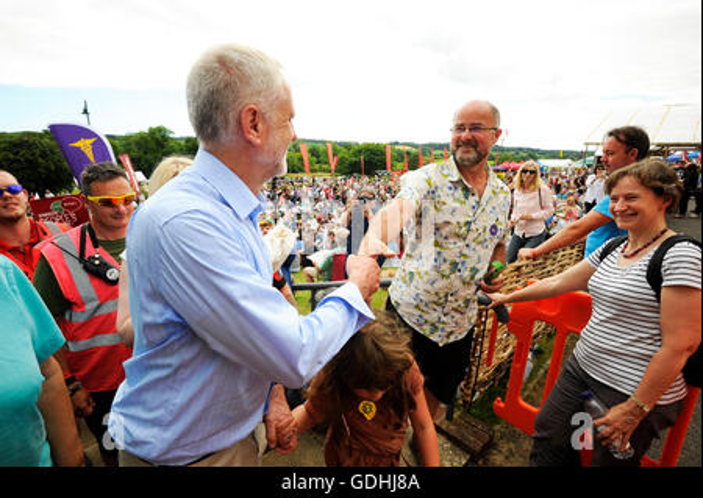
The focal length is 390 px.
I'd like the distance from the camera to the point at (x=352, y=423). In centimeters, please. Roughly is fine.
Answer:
115 centimeters.
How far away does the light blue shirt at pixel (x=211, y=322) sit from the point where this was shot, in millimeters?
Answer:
722 millimeters.
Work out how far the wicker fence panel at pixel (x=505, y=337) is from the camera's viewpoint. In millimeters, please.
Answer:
2078 millimeters.
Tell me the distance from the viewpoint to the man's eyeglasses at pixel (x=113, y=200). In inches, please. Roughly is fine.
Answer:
57 inches.
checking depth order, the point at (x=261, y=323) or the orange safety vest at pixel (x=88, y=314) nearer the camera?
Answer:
The point at (x=261, y=323).
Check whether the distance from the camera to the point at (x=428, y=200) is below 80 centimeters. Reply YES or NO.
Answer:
NO.
